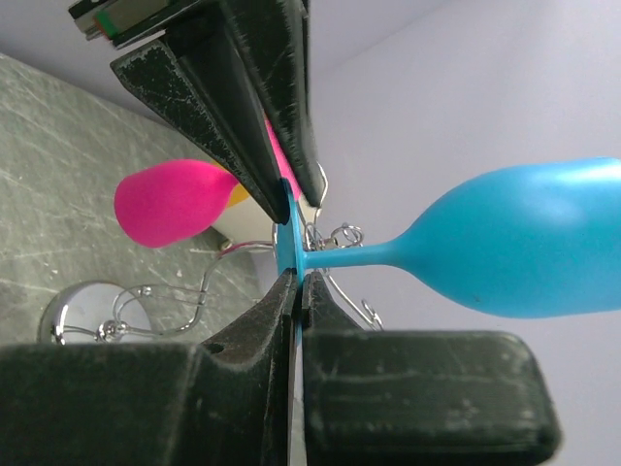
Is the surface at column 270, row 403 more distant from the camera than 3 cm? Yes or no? yes
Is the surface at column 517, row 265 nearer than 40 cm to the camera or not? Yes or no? yes
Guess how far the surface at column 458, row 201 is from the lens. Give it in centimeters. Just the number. 18.1
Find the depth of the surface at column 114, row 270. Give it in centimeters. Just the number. 54.6
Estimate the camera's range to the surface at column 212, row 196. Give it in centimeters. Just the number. 35.9
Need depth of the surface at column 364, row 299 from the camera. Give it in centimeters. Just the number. 81.6
